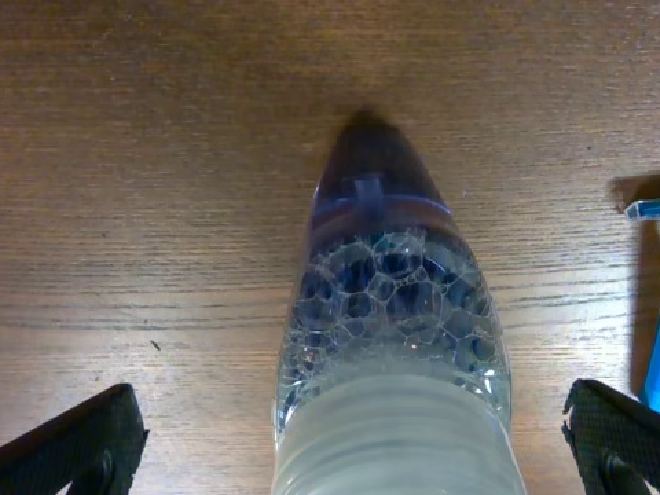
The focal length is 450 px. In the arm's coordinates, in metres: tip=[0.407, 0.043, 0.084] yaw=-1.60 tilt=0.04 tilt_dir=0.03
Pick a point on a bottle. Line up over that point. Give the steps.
Bottle: pixel (424, 341)
Where the gripper would land: (359, 236)
Gap right in the image ≈ 0.012 m
Gap up in the image ≈ 0.022 m, ignoring height (the point only appears below the landing spot because of the viewpoint)
Image right, in the arm's axes = (cos(yaw), sin(yaw)) = (cos(-1.60), sin(-1.60)) = (-0.029, -1.000)
Image up, in the arm's axes = (-sin(yaw), cos(yaw)) = (1.000, -0.029)
Move = gap right × image right + gap up × image up = 0.012 × (-0.029, -1.000) + 0.022 × (1.000, -0.029) = (0.022, -0.013) m
Goal = tip + move = (0.407, 0.043) + (0.022, -0.013) = (0.429, 0.030) m
Length of the move = √(0.022² + (-0.013)²) = 0.026 m
Already lined up (within 0.02 m)? 0.026 ≥ 0.02, so no
